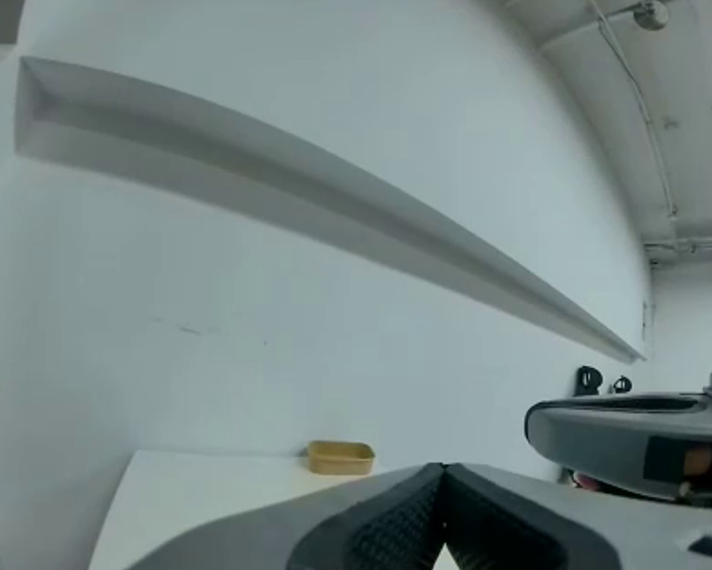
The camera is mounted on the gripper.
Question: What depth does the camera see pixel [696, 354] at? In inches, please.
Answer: Approximately 73.7 in

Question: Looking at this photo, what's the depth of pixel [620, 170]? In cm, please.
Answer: Approximately 185.5 cm

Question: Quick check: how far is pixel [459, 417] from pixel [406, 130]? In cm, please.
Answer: Approximately 101.7 cm

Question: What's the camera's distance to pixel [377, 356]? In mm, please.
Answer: Approximately 819 mm

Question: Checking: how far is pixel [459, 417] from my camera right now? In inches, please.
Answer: Approximately 36.8 in

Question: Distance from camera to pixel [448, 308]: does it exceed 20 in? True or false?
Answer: True

